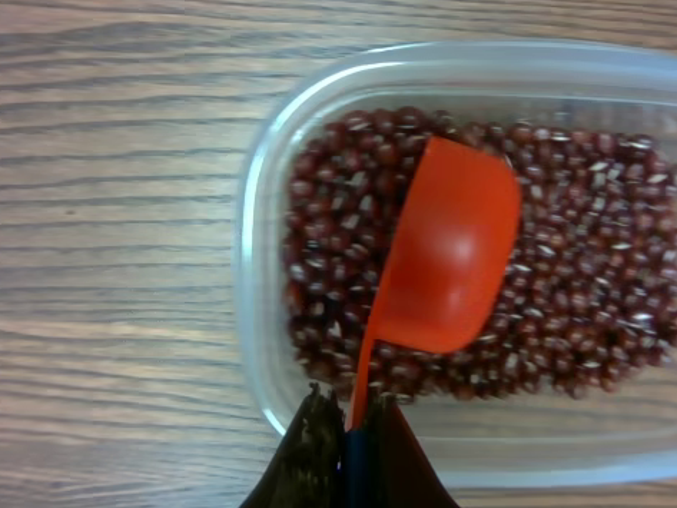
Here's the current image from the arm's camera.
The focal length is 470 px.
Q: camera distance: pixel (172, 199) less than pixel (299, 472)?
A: Nope
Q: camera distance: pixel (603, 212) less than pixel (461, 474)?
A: Yep
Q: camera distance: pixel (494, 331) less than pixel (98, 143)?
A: Yep
